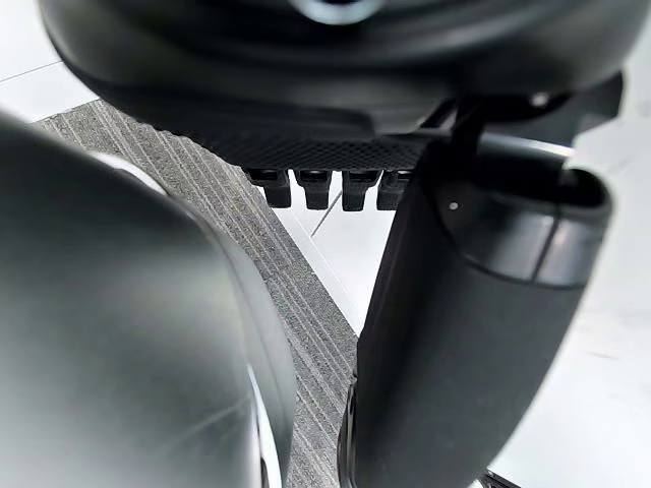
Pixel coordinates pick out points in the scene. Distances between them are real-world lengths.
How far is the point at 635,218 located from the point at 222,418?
17.2cm

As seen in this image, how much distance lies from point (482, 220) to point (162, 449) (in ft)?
0.271

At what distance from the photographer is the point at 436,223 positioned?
0.137 feet

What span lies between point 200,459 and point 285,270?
493mm

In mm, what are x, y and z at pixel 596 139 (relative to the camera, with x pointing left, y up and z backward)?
(-106, 49, -126)

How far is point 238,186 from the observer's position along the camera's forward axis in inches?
22.55

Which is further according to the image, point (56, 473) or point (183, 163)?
point (183, 163)

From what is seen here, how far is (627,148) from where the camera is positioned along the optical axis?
119mm

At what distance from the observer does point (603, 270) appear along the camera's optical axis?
0.497 ft

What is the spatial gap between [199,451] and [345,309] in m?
0.476

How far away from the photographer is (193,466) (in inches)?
2.96

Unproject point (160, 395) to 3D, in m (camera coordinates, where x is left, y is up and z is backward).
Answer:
(0.043, -0.033, -0.072)

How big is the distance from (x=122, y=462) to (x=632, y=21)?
12.0 centimetres

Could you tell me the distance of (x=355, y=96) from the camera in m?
0.046

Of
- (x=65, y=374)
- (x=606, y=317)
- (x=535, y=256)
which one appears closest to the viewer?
(x=535, y=256)

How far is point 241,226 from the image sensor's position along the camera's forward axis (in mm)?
560

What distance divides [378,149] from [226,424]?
0.225 ft

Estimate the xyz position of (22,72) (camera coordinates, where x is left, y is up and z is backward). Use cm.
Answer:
(45.4, 26.7, -41.9)

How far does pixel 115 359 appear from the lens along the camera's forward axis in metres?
0.070

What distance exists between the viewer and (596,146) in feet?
0.416

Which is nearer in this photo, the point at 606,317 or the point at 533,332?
the point at 533,332

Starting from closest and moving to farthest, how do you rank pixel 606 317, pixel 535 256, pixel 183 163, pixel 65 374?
pixel 535 256
pixel 65 374
pixel 606 317
pixel 183 163

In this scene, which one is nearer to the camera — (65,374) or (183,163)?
(65,374)
